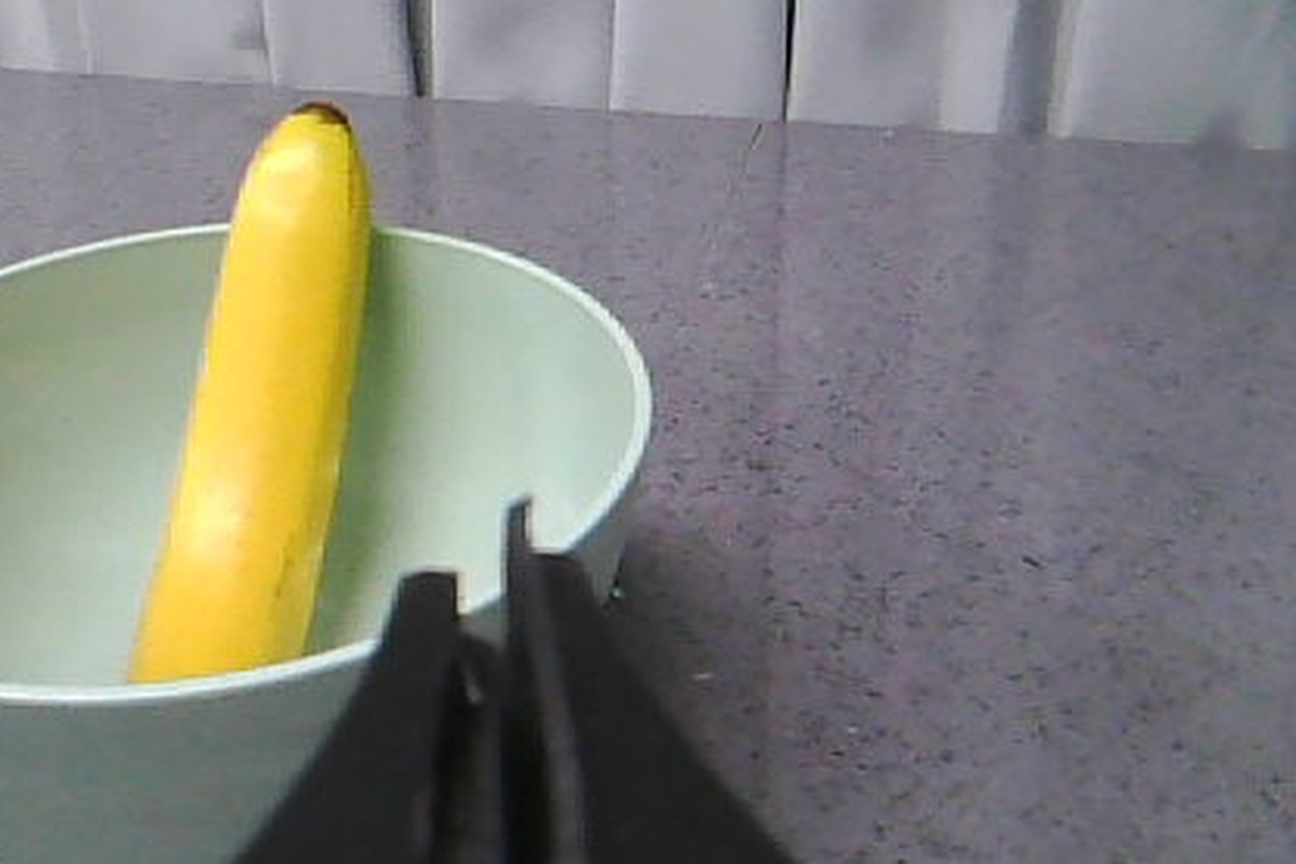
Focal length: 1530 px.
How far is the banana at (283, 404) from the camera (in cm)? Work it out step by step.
Real size ≈ 4.0 cm
Edge pixels: (196, 385), (351, 420)
Size in pixels = √((351 - 196)² + (420 - 385)²) = 159 px
Depth = focal length · real size / size in pixels = 1530 · 4.0 / 159 = 38.5 cm
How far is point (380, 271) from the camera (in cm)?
42.4
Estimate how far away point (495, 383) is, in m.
0.41
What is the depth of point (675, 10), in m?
0.77
